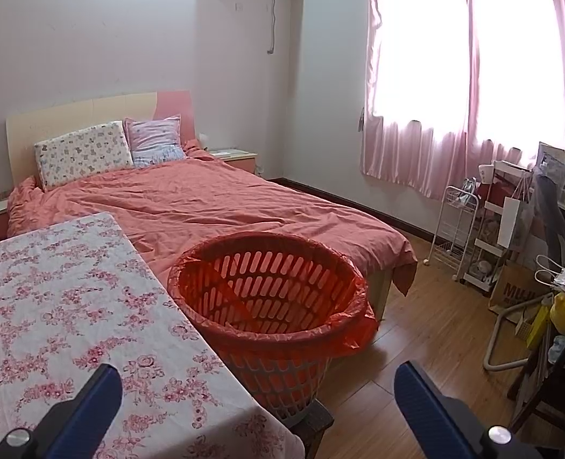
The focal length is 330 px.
**Question:** How far does the spot at pixel <328, 223> lie from the point of view of this shot in m?
**Answer:** 1.327

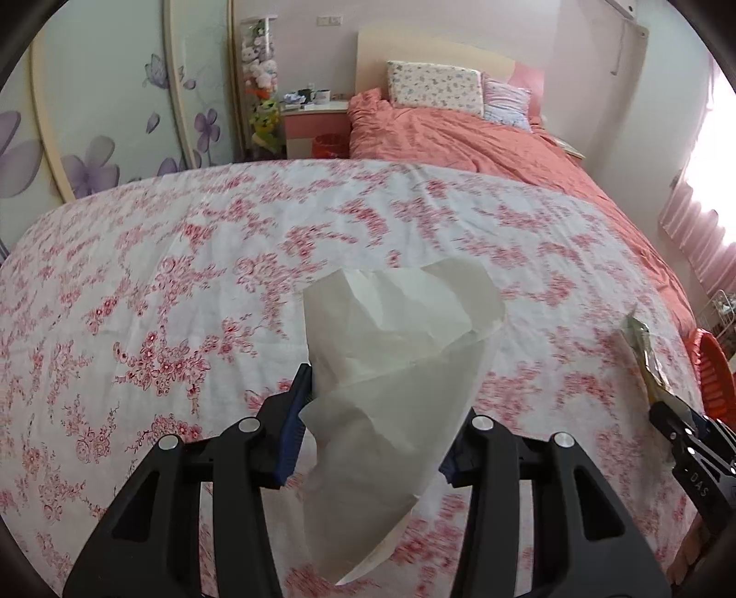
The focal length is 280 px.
**Question:** How far does the spot at pixel <263, 216> lie from the point of view of this shot in m?
**Answer:** 0.241

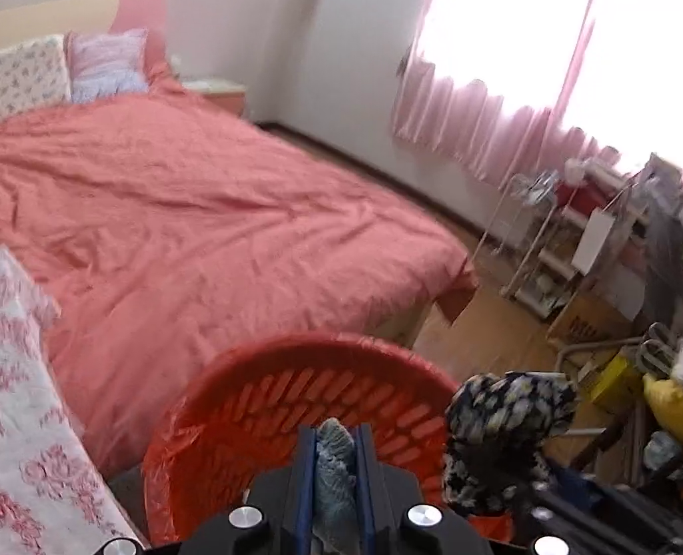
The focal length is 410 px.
**Question:** How far does the spot at pixel <650, 423> lie from the point of view of this shot in m?
**Answer:** 0.868

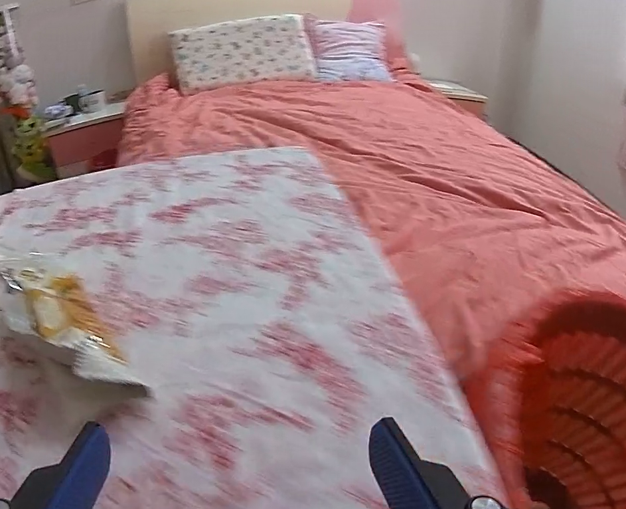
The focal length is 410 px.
**Question:** How far does the spot at pixel <107, 335> lie from the point of view of this shot in m?
**Answer:** 0.193

